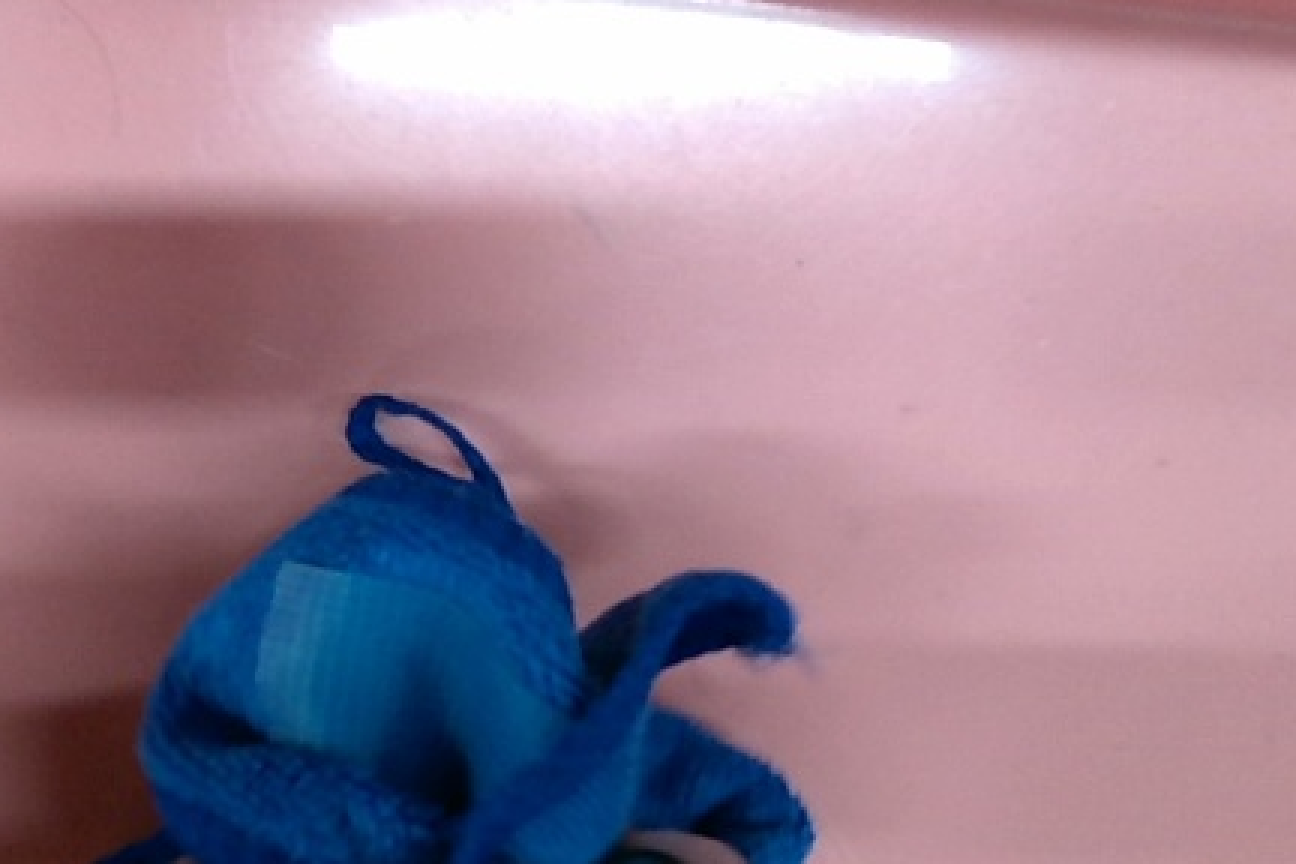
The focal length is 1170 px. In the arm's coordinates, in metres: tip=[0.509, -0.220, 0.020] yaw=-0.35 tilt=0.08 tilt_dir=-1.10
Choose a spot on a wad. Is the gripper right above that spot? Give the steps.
Wad: at (439, 688)
Going straight down, the gripper lands at: (470, 724)
Offset right in the picture ~ -0.003 m
Offset up in the picture ~ 0.030 m
Picture right, in the arm's axes = (cos(yaw), sin(yaw)) = (cos(-0.35), sin(-0.35)) = (0.939, -0.343)
Picture up, in the arm's axes = (-sin(yaw), cos(yaw)) = (0.343, 0.939)
Move = offset right * picture right + offset up * picture up = -0.003 * (0.939, -0.343) + 0.030 * (0.343, 0.939) = (0.007, 0.029) m
Target = tip + move = (0.509, -0.220) + (0.007, 0.029) = (0.516, -0.191) m
Distance to move = sqrt(0.007**2 + 0.029**2) = 0.030 m
Lined up (within 0.02 m)? 0.030 >= 0.02, so no
